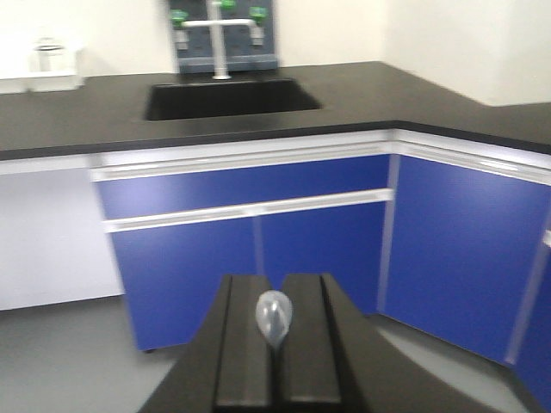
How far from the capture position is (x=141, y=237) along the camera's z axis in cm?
113.5

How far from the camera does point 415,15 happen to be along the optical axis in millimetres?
1471

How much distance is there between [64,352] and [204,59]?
112.1 cm

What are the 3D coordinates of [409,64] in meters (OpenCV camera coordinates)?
(0.482, -0.473, 1.559)

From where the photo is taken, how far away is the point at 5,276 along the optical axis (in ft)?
4.676

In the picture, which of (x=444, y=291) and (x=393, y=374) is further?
(x=444, y=291)

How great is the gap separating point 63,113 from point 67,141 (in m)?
0.244

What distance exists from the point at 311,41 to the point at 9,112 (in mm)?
1091

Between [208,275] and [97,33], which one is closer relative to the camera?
[208,275]

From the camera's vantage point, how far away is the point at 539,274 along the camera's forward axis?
1.061 meters

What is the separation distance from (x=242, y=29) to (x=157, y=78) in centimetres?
36.1

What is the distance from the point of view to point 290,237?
3.975 feet

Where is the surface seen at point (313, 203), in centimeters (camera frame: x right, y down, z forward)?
(10.3, 2.5, 118.4)

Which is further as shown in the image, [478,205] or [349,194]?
[349,194]

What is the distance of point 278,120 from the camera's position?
1123 millimetres

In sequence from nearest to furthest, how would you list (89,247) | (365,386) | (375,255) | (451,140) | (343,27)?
(365,386) → (451,140) → (375,255) → (89,247) → (343,27)

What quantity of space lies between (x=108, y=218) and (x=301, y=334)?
1096mm

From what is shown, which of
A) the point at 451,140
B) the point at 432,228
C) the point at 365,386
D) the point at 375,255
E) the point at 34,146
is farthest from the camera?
the point at 375,255

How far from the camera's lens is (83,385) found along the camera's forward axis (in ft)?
4.113

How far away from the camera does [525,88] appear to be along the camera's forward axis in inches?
45.90

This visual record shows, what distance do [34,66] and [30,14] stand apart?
0.206 metres

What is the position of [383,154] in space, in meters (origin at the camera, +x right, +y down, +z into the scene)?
(0.289, -0.109, 1.156)

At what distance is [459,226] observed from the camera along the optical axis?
44.50 inches
